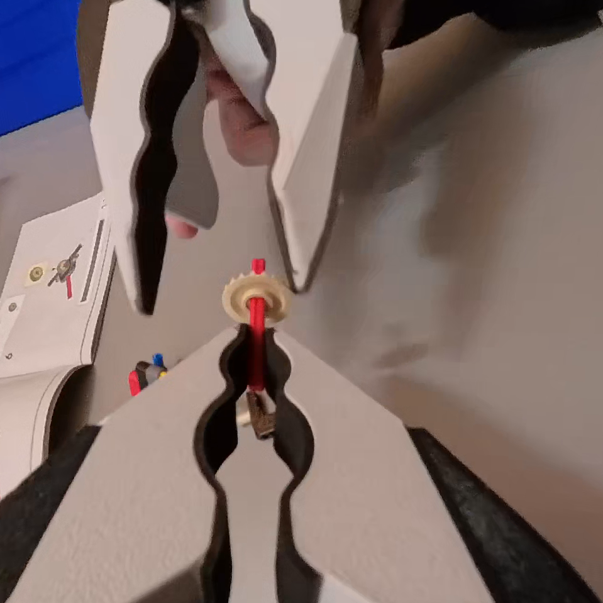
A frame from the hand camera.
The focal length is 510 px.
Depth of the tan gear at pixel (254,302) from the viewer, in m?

0.145 m.

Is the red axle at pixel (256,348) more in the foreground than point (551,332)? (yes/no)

Yes.

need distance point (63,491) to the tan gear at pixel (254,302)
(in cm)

8.0 cm.

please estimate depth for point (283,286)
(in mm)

145 mm.

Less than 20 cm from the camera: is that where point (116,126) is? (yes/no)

Yes.

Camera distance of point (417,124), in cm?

27.7 cm.

